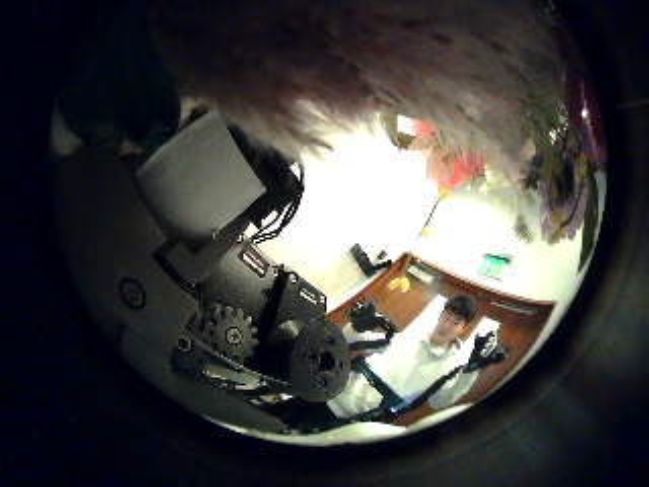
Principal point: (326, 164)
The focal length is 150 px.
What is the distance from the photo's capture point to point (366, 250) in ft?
4.45

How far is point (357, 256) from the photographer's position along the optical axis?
1289mm

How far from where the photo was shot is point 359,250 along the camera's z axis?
1.28 meters

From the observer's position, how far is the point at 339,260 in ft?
4.14

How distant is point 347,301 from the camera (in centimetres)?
114.4

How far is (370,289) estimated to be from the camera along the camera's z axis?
3.935ft

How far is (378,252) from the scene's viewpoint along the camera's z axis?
55.25 inches

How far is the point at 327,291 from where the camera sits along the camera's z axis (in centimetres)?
121.5

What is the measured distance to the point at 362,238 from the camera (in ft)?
4.40
